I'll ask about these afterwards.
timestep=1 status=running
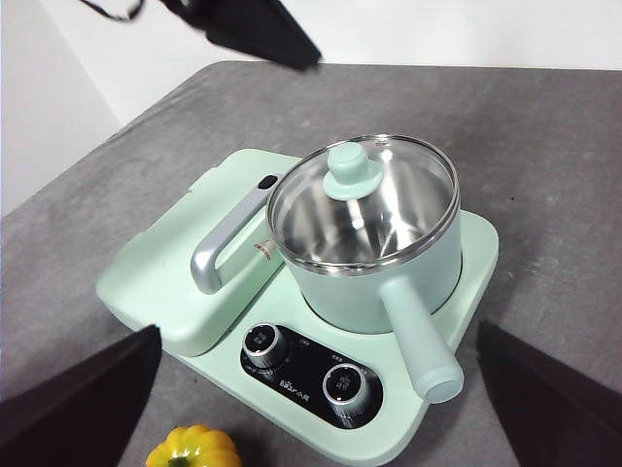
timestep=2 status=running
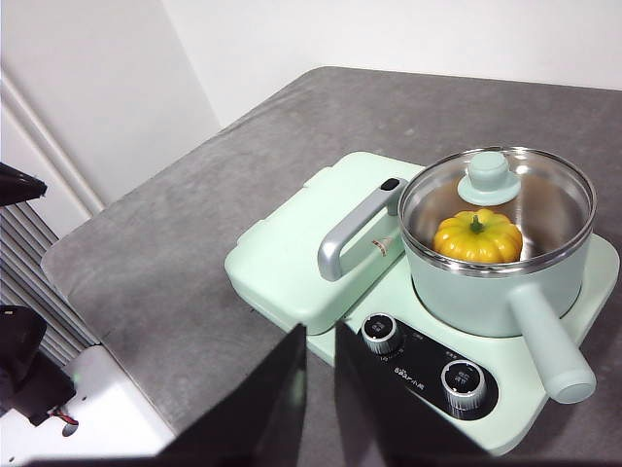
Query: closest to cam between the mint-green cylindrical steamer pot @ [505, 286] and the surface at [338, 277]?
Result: mint-green cylindrical steamer pot @ [505, 286]
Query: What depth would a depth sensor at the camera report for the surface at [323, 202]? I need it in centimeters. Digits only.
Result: 53.4
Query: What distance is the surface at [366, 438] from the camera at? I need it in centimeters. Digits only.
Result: 7.8
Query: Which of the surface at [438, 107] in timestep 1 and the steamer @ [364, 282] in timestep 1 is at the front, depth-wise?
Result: steamer @ [364, 282] in timestep 1
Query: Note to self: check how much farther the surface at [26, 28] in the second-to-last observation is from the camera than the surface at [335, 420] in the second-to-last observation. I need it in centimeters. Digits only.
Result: 91.4
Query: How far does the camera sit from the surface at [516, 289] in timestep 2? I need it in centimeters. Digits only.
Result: 33.4
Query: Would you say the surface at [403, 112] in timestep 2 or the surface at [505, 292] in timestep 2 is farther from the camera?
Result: surface at [403, 112] in timestep 2
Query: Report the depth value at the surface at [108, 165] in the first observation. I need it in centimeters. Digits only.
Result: 82.6
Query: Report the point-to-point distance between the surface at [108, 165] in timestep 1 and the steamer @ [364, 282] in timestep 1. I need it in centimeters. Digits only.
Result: 68.6
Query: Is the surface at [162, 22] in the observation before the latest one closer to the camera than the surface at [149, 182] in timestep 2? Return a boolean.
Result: False
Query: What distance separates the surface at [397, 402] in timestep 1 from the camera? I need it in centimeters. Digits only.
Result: 32.3
